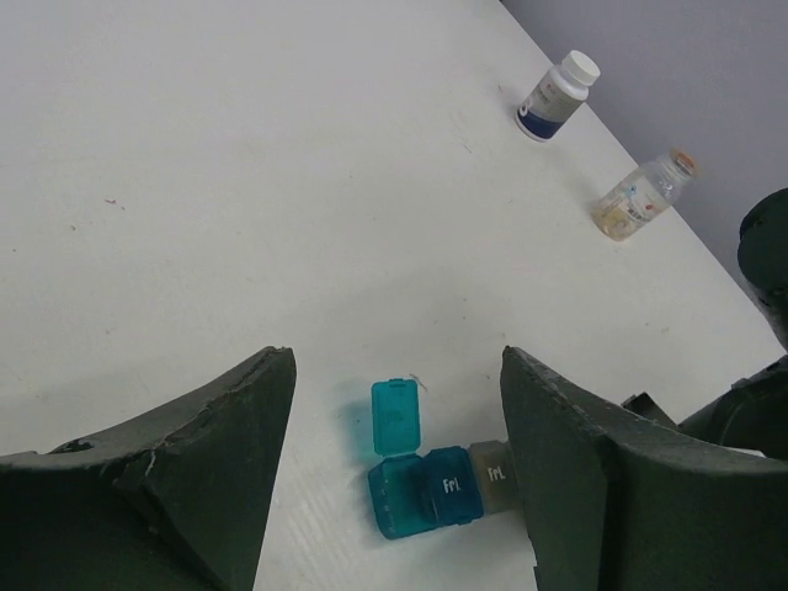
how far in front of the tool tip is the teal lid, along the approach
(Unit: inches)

The axial distance from the jaws to the teal lid is 1.8 in.

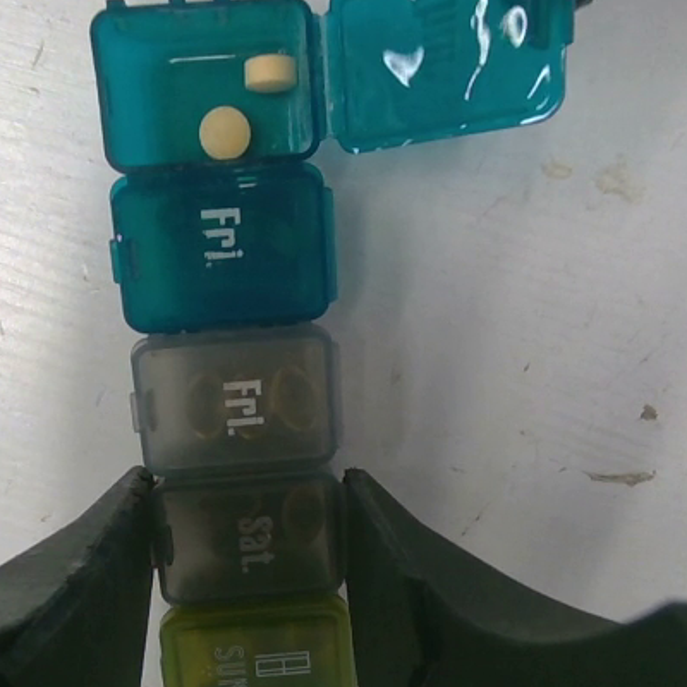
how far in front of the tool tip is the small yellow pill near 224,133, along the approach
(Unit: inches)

The axial distance from the jaws to the small yellow pill near 224,133 is 1.1 in.

